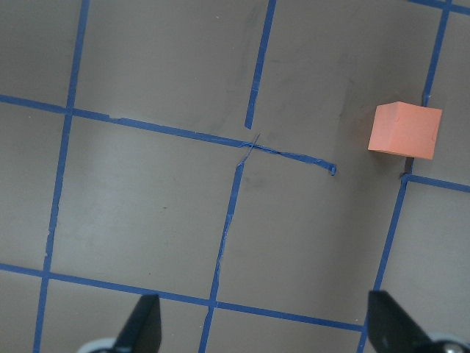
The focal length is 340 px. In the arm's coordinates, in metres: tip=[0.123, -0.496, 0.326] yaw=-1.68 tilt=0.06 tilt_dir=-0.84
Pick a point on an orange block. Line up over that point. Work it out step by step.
Orange block: at (405, 128)
Where the gripper would land: (238, 204)
Gap right in the image ≈ 0.208 m
Gap up in the image ≈ 0.099 m
Image right, in the arm's axes = (cos(yaw), sin(yaw)) = (cos(-1.68), sin(-1.68)) = (-0.109, -0.994)
Image up, in the arm's axes = (-sin(yaw), cos(yaw)) = (0.994, -0.109)
Move = gap right · image right + gap up · image up = 0.208 · (-0.109, -0.994) + 0.099 · (0.994, -0.109) = (0.076, -0.218) m
Goal = tip + move = (0.123, -0.496) + (0.076, -0.218) = (0.199, -0.714) m
Length of the move = √(0.076² + (-0.218)²) = 0.231 m
Already lined up (within 0.02 m)? 0.231 ≥ 0.02, so no
